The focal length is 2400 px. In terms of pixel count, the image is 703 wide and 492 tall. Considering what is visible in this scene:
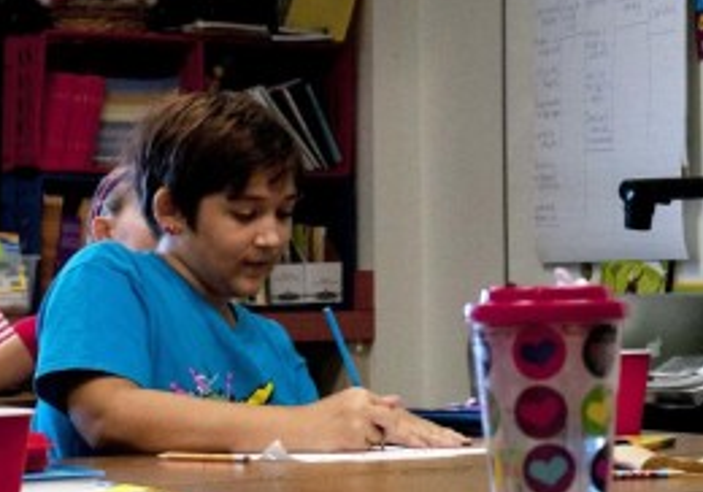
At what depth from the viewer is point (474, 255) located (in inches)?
223

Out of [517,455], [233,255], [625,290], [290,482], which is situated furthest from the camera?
[625,290]

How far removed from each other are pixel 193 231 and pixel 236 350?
0.15 m

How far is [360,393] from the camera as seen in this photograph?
266cm

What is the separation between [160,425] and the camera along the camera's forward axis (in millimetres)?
2620

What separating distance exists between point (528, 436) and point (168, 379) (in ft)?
4.68

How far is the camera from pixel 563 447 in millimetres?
1439

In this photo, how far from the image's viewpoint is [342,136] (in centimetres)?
585

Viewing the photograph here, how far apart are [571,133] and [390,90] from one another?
26.0 inches

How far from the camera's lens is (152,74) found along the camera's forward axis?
5831 millimetres

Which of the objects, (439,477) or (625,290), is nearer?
(439,477)

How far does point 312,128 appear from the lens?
19.0ft

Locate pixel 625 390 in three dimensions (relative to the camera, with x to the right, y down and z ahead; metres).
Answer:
(0.29, 0.16, 2.57)

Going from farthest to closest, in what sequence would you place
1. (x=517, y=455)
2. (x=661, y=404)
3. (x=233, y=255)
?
(x=661, y=404) > (x=233, y=255) > (x=517, y=455)

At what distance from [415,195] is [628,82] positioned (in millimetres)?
896

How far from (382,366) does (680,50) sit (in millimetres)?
1292

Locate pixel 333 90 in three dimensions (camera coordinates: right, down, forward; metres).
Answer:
(-0.04, -0.38, 5.87)

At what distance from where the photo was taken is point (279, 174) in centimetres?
294

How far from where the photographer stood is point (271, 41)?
224 inches

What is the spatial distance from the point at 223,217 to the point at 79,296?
0.24 metres

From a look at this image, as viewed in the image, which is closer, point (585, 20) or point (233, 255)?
point (233, 255)

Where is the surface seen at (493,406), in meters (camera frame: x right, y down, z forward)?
(0.09, 0.10, 1.45)

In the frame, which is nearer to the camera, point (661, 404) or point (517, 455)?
point (517, 455)
